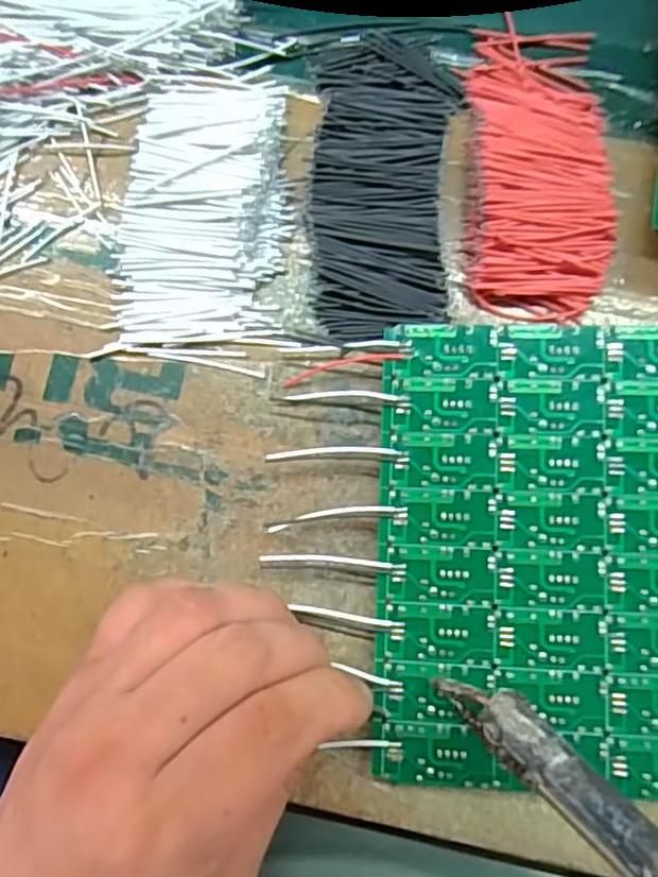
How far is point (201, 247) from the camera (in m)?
0.238
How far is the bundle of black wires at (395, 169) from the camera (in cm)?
24.6
